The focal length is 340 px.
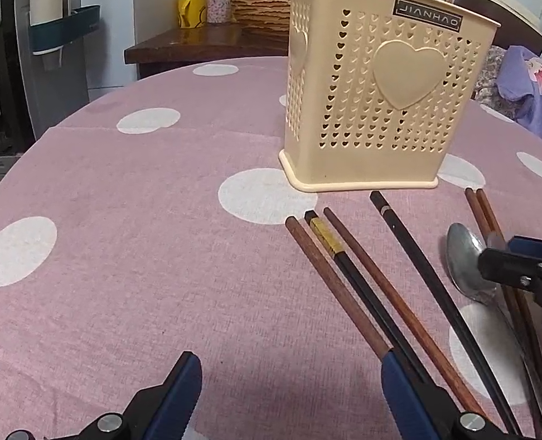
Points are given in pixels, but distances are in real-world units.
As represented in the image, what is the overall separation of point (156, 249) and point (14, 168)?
0.739 ft

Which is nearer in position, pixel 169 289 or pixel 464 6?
pixel 169 289

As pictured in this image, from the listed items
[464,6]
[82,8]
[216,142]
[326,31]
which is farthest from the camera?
[464,6]

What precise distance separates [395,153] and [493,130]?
31.7cm

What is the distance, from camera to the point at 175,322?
0.162 m

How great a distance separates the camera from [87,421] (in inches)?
4.58

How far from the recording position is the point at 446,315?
0.170m

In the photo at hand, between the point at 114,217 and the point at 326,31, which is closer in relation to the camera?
the point at 326,31

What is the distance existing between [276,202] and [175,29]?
0.893m

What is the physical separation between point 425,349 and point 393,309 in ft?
0.097

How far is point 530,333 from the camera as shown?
0.157 metres

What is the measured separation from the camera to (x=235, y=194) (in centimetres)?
24.6

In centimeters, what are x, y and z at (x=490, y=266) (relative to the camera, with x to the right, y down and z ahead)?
(12.2, 2.3, 16.0)

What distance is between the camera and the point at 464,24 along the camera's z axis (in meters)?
0.176

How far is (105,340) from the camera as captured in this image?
150 mm

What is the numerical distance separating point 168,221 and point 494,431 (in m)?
0.209

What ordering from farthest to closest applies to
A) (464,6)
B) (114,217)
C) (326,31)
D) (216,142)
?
(464,6) > (216,142) > (114,217) > (326,31)

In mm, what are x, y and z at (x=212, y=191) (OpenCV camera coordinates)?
(-42, -21, 248)

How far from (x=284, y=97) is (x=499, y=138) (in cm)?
31.3

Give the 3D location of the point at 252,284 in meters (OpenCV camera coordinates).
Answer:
(-0.010, 0.035, 0.183)

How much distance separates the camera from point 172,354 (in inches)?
5.81

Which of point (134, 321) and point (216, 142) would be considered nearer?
point (134, 321)

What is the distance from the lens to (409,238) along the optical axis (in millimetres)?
211
